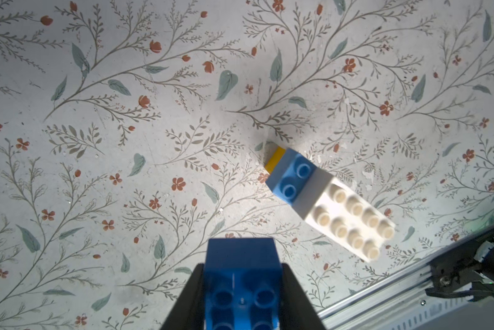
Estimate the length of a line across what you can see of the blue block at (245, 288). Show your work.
Physical size ≈ 2.9 cm
Opposite edges: (205, 289), (280, 288)
Apparent size = √((280 - 205)² + (289 - 288)²) = 75 px
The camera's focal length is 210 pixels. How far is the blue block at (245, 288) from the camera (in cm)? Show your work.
Depth = focal length × physical size / apparent size = 210 × 2.9 / 75 = 8.1 cm
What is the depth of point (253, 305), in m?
0.080
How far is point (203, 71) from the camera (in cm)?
22.6
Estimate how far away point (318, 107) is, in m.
0.255
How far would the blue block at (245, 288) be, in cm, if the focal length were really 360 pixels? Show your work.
Depth = focal length × physical size / apparent size = 360 × 2.9 / 75 = 13.9 cm
